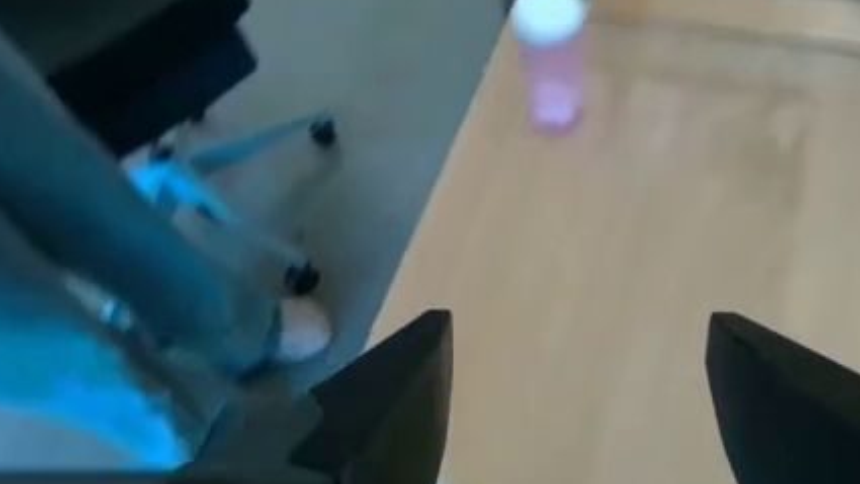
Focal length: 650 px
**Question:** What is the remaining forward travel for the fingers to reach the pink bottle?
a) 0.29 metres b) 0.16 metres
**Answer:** b)

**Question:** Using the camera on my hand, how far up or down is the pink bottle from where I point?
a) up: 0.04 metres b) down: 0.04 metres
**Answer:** a)

